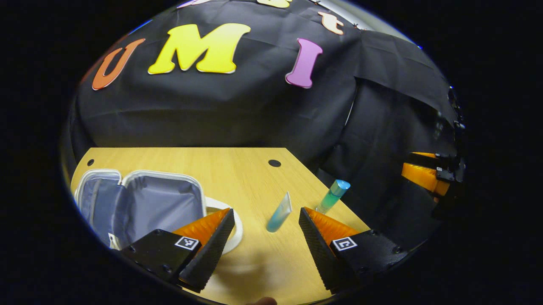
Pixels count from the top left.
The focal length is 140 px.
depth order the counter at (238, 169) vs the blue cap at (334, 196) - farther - the counter
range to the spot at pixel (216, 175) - 40 cm
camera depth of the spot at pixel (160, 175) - 24 cm
